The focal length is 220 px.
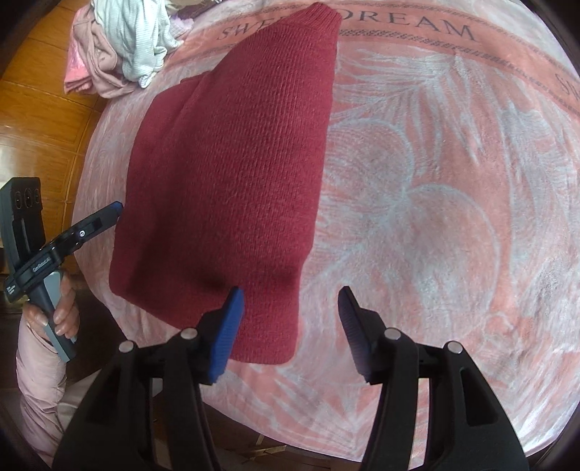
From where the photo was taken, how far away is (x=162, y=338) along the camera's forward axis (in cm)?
24.9

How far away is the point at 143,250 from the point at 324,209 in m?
0.176

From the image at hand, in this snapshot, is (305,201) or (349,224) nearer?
(305,201)

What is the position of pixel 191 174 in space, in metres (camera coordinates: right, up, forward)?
(-0.074, 0.047, 0.149)

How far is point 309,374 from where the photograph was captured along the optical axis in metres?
0.176

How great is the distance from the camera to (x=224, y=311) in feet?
0.319

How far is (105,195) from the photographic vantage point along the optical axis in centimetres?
37.0

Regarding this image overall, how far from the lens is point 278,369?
188mm

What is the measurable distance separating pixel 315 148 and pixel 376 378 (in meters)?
0.136

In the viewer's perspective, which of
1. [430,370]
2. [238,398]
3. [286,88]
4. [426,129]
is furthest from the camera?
[238,398]

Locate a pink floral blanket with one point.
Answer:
[435,181]

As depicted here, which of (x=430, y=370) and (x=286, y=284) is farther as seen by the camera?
(x=286, y=284)

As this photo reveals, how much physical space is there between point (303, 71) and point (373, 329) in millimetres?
166

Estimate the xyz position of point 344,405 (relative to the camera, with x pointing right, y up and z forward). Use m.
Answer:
(0.049, -0.154, 0.158)

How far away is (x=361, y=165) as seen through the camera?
173mm

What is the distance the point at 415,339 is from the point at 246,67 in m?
0.252

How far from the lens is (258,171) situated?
0.425ft

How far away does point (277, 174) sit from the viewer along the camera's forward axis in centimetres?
13.0
